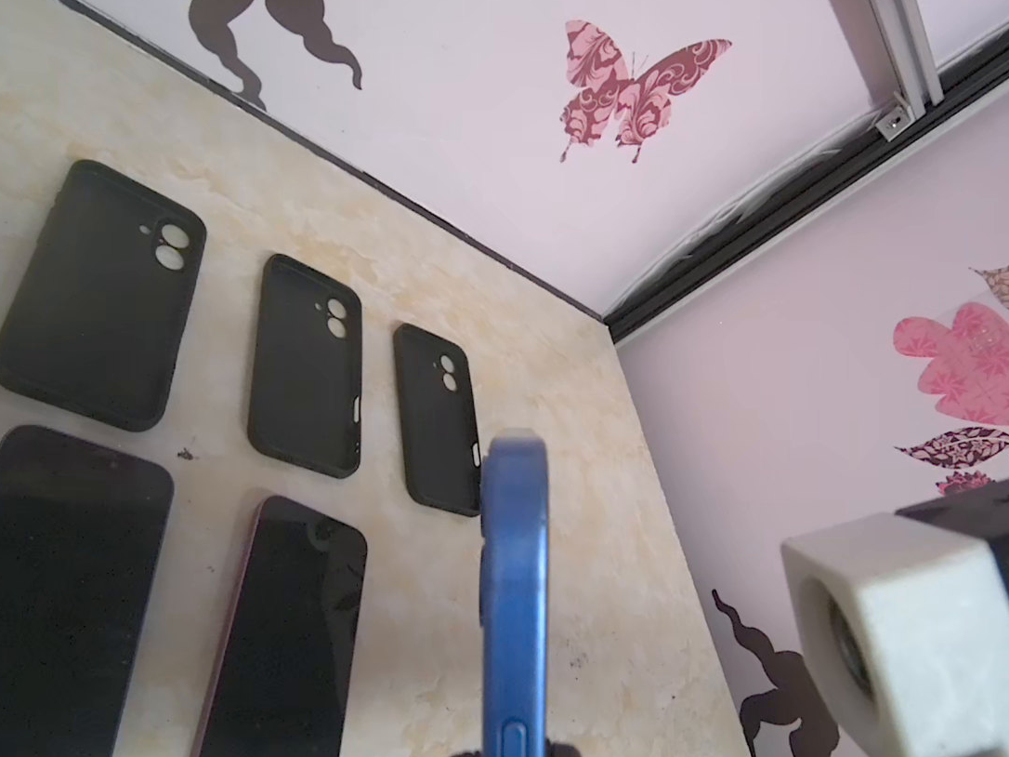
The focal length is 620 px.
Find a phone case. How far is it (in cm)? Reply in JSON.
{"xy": [303, 425], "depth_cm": 39.4}
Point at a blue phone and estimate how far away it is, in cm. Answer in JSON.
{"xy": [514, 475], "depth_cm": 7.5}
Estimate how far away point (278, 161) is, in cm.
49.2
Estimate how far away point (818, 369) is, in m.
0.743
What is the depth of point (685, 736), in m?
0.571
